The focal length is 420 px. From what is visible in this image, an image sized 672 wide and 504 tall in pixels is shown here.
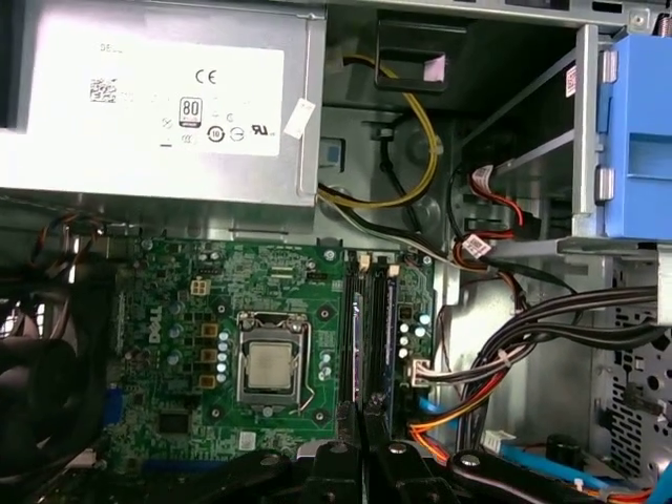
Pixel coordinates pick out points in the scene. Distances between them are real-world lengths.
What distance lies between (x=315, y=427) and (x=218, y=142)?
222 millimetres

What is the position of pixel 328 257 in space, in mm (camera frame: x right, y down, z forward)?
(-5, 0, 306)

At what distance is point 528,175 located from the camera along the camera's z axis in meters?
0.252

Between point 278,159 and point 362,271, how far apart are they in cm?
15.0

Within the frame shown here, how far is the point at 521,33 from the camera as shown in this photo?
0.177m

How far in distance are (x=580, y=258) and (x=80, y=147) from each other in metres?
0.292

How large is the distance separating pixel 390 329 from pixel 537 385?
0.144m

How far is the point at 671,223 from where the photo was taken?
0.536 ft

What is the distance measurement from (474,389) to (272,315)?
0.476 ft

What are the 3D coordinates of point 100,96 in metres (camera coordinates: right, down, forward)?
(-0.092, -0.063, 0.161)

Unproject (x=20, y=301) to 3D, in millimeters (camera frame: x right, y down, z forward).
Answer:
(-151, 21, 198)

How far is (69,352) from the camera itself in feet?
0.687

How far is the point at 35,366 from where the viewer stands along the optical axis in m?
0.186

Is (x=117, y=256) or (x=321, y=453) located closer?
(x=321, y=453)

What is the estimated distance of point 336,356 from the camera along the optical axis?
30.6 centimetres

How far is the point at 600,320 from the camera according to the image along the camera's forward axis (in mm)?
334

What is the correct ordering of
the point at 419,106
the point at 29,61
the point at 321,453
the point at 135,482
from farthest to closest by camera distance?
the point at 135,482, the point at 419,106, the point at 29,61, the point at 321,453

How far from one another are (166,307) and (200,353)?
41mm

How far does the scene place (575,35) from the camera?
17.6cm

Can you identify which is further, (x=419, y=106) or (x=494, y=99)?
(x=494, y=99)

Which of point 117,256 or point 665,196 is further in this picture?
point 117,256

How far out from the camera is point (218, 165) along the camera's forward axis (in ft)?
0.537

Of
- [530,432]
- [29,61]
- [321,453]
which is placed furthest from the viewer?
[530,432]
